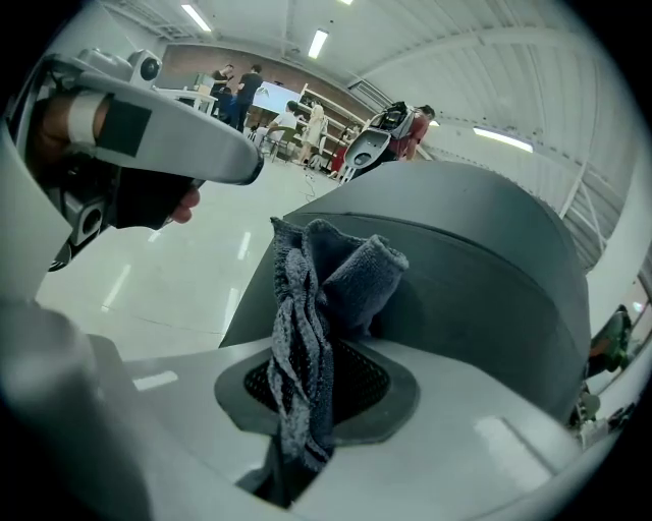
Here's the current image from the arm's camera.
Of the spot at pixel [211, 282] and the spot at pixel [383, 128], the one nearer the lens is the spot at pixel [211, 282].
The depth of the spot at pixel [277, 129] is 206.4 cm.
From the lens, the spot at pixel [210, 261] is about 56.7 cm away.
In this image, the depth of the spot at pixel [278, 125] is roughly 203.6 cm.
